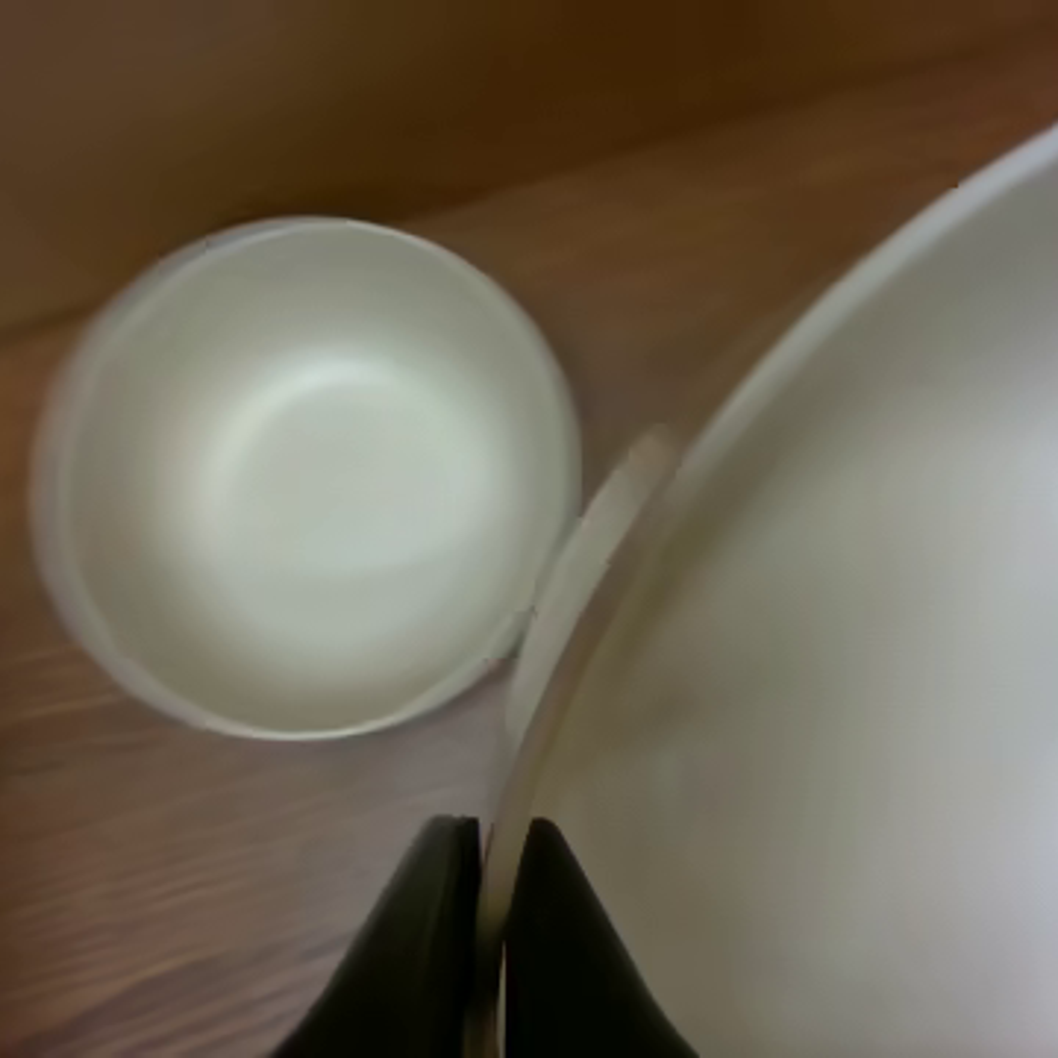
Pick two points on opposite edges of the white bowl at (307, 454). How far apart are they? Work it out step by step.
True span: about 17.4 cm
Edges: (188, 721), (414, 240)
Apparent span = sqrt((414 - 188)^2 + (721 - 240)^2) = 531 px
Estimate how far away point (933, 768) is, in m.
0.144
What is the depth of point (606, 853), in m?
0.127
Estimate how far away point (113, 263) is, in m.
0.354
